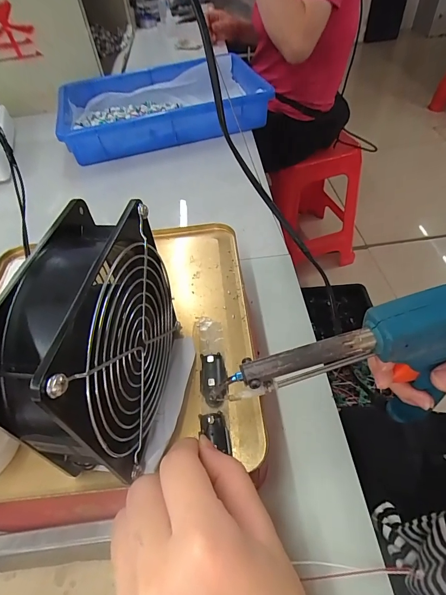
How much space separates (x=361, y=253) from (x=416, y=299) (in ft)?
4.406

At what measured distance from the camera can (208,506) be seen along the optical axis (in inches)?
5.37

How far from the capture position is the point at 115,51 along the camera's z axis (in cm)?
92.2

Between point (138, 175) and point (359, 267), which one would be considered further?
point (359, 267)

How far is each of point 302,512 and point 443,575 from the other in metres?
0.115

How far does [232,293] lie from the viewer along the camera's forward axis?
29.5cm

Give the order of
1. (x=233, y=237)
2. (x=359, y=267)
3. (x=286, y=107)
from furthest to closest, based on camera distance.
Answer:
(x=359, y=267)
(x=286, y=107)
(x=233, y=237)

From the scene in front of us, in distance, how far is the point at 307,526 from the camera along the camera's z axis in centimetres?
23.7

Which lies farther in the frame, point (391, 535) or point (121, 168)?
point (121, 168)

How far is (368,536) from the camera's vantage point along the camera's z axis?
9.03 inches

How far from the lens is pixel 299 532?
233mm

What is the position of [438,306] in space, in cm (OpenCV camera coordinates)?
(12.2, 0.5, 19.5)

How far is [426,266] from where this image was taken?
1.505 meters

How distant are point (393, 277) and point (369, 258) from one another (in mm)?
156

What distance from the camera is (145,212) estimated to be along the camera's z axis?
18.9 cm

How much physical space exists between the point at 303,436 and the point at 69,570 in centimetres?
18.6

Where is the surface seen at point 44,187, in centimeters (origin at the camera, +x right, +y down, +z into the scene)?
(-29.6, -18.3, 56.7)

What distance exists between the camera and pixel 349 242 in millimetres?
1353

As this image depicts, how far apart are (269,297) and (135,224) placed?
8.21 inches

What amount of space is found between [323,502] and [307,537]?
0.085ft

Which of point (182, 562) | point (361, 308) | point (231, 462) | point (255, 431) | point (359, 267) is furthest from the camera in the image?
point (359, 267)

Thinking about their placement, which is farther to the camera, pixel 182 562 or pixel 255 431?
pixel 255 431

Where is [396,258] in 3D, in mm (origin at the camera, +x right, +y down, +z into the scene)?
(746, -169, 1474)
